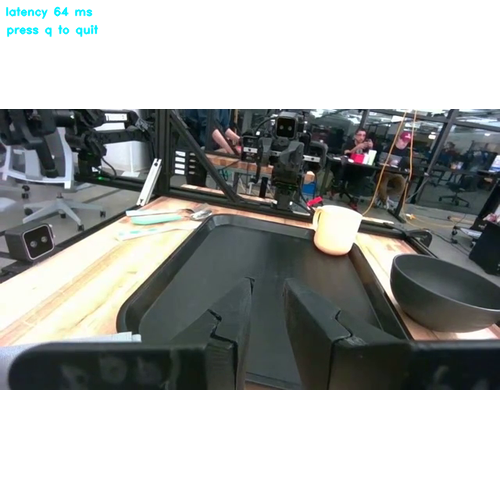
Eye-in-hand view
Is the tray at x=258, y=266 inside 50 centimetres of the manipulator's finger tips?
yep

